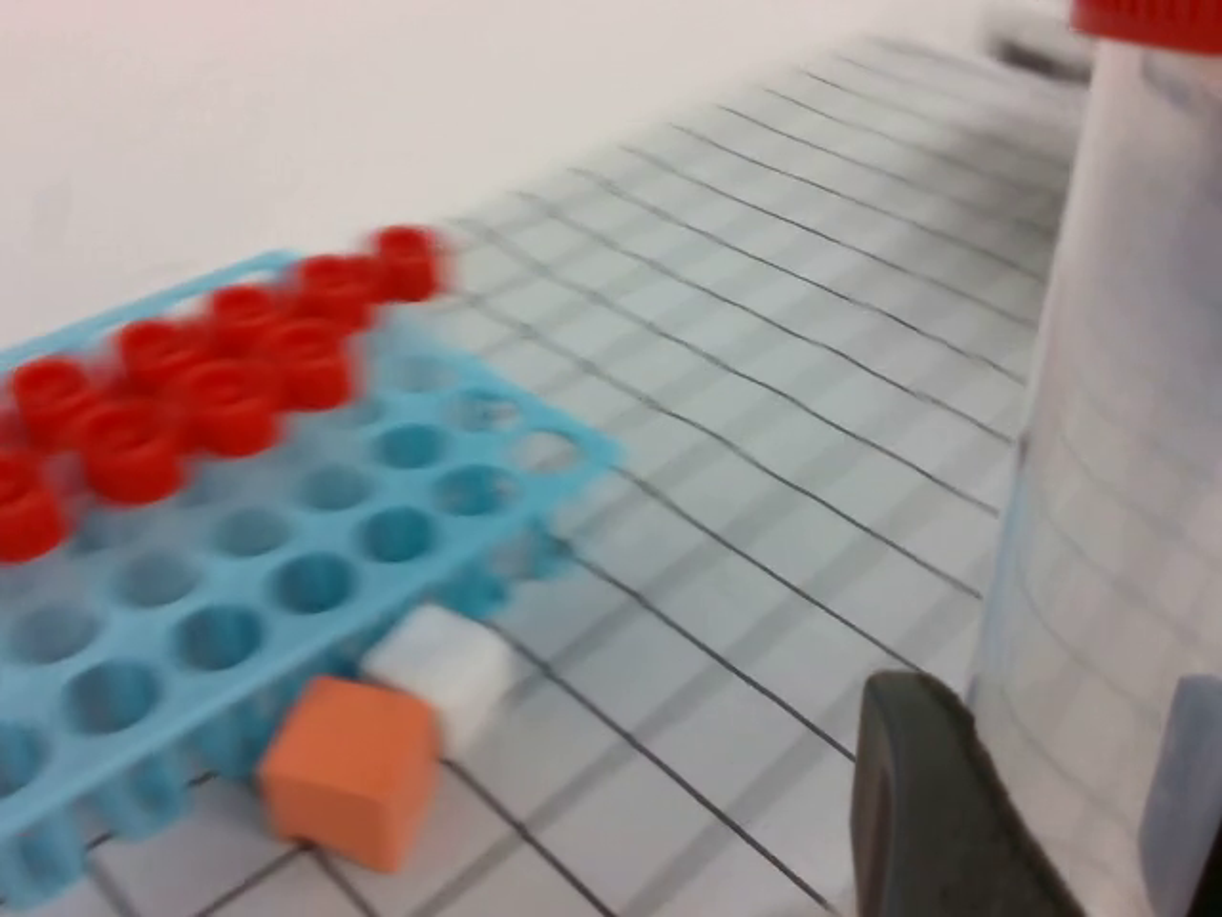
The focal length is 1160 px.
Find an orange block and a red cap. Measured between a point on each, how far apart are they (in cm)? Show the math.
Orange block: at (350, 772), depth ≈ 32.1 cm
Red cap: at (31, 516), depth ≈ 29.5 cm
Offset in the image plane ≈ 10.3 cm
Depth offset = 32.1 − 29.5 = 2.6 cm
Total distance = √(offset in the image plane² + depth offset²) = √(10.3² + 2.6²) = 10.6 cm
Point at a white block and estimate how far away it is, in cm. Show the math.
Location: (440, 658)
Opposite edges: (399, 625), (492, 714)
Apparent size = √((492 − 399)² + (714 − 625)²) = 129 px
True size ≈ 4.3 cm
Distance = focal length × true size / apparent size = 1160 × 4.3 / 129 = 38.7 cm
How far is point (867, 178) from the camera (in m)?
0.768
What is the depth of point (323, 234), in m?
0.580
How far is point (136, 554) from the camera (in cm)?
34.0
